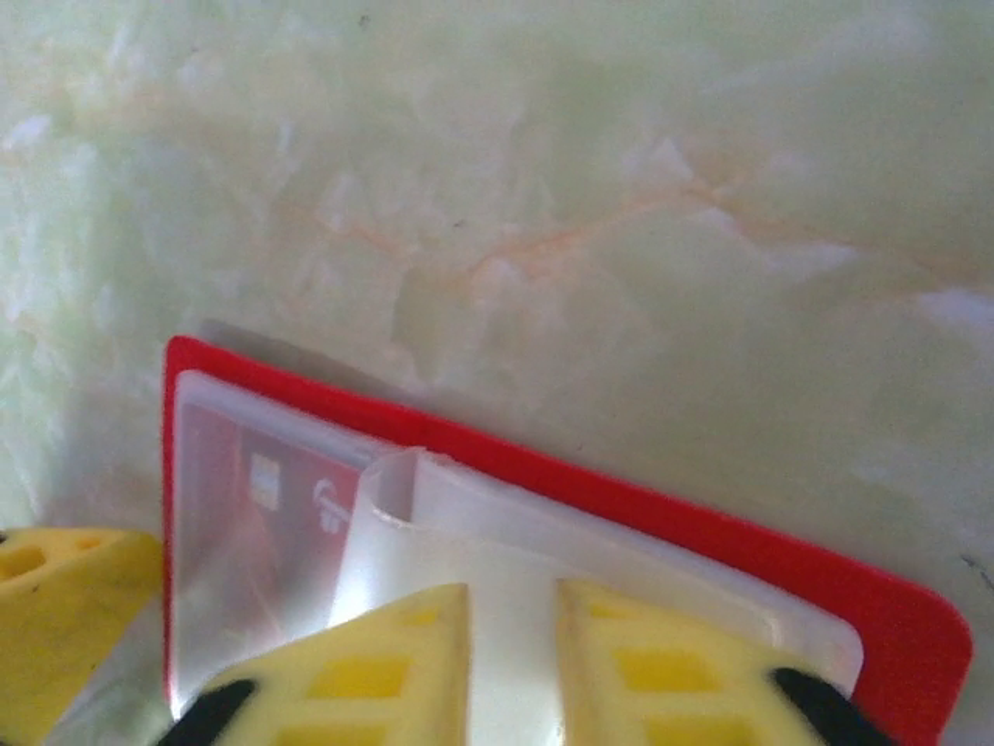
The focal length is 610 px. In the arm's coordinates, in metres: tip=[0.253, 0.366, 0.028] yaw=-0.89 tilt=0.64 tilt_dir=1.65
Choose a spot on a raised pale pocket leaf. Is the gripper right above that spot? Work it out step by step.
Raised pale pocket leaf: pixel (466, 527)
Spot straight below the gripper: (531, 595)
Gap right in the image ~ -0.012 m
Gap up in the image ~ 0.009 m
Image right, in the arm's axes = (cos(yaw), sin(yaw)) = (cos(-0.89), sin(-0.89)) = (0.629, -0.777)
Image up, in the arm's axes = (-sin(yaw), cos(yaw)) = (0.777, 0.629)
Move = gap right * image right + gap up * image up = -0.012 * (0.629, -0.777) + 0.009 * (0.777, 0.629) = (-0.001, 0.015) m
Target = tip + move = (0.253, 0.366) + (-0.001, 0.015) = (0.252, 0.381) m
Length of the move = sqrt((-0.001)**2 + 0.015**2) = 0.015 m
Lined up (within 0.02 m)? 0.015 < 0.02, so yes
